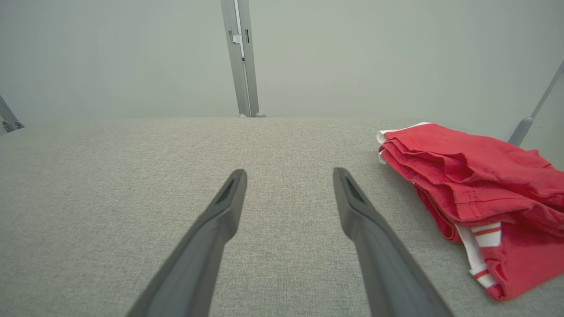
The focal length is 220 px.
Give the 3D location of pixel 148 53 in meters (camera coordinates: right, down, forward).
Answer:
(-0.423, -0.328, 0.680)

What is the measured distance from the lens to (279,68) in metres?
0.698

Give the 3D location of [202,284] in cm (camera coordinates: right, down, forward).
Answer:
(-2.3, 3.7, 6.2)

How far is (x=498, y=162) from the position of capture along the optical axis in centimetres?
18.9

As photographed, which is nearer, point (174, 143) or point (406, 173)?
point (406, 173)

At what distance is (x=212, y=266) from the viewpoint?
68 mm

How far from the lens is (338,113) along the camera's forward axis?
765mm

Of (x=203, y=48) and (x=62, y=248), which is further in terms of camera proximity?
(x=203, y=48)

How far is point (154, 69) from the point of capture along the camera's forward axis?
70.9 centimetres

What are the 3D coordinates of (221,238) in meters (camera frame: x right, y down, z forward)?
(-0.021, 0.029, 0.077)

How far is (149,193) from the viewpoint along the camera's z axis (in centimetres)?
25.9

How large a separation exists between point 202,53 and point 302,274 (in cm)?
69.9

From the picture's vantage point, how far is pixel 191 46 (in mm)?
663

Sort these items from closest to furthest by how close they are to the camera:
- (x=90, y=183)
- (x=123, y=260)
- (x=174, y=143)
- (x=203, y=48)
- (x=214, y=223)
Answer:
(x=214, y=223) → (x=123, y=260) → (x=90, y=183) → (x=174, y=143) → (x=203, y=48)

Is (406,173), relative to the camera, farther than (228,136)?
No

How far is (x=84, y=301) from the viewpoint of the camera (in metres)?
0.169

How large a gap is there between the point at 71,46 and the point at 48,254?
0.799 metres

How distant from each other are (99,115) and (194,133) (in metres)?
0.698

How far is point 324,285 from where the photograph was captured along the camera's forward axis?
17.5cm

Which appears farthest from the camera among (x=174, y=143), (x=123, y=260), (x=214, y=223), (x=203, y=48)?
(x=203, y=48)

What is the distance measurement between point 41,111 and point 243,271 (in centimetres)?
117.6

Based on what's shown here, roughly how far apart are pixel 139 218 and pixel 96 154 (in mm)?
194

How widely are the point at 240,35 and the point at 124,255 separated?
2.069 ft
